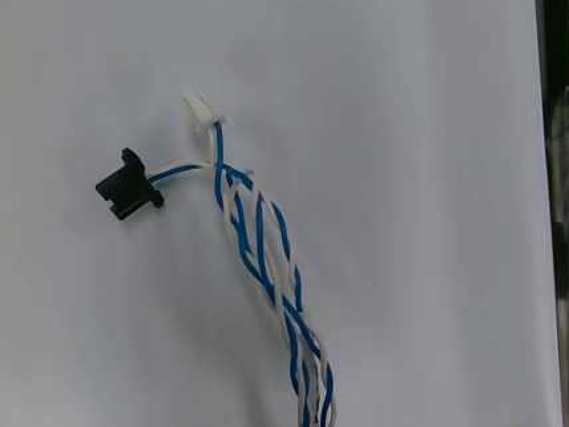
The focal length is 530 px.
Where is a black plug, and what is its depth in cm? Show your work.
Position in the image: (129, 185)
Edges: (109, 202), (146, 175)
Size in the image = √((146 − 109)² + (202 − 175)²) = 46 px
Real size ≈ 1.0 cm
Distance from the camera = focal length × real size ÷ size in the image = 530 × 1.0 ÷ 46 = 11.5 cm
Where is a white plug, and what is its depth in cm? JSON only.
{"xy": [200, 112], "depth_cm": 11.1}
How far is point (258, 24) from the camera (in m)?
0.11
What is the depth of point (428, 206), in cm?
11.9
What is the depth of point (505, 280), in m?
0.12
